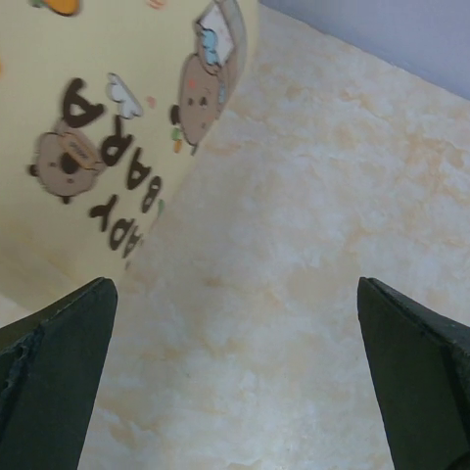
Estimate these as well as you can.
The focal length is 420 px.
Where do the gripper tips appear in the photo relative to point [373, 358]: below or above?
Above
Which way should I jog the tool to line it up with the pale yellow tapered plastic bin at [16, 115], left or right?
Left
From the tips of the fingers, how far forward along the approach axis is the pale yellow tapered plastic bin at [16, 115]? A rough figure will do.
0.06 m
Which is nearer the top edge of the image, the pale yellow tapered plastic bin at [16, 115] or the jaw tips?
The pale yellow tapered plastic bin at [16, 115]
